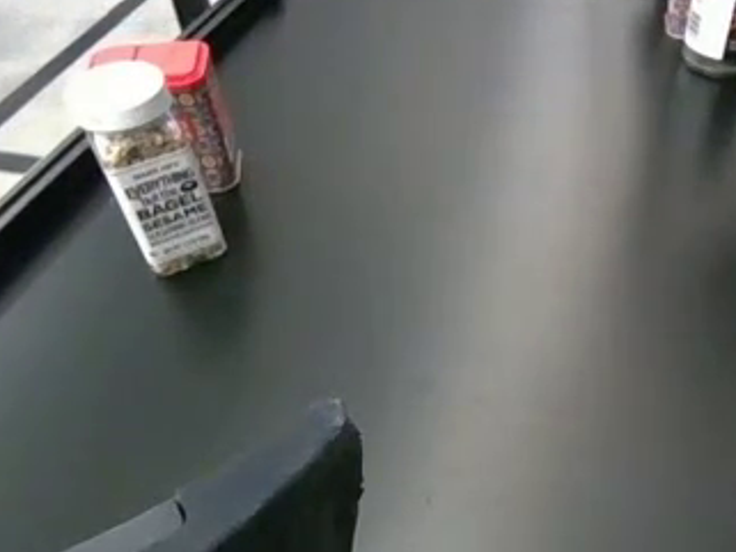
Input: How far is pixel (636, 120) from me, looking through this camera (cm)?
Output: 53.2 cm
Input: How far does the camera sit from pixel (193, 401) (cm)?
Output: 40.2 cm
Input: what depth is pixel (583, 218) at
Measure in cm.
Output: 46.3 cm
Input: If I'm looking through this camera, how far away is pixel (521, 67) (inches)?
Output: 23.7 in
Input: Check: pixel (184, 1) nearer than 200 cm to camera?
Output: Yes
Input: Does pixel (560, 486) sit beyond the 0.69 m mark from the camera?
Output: No
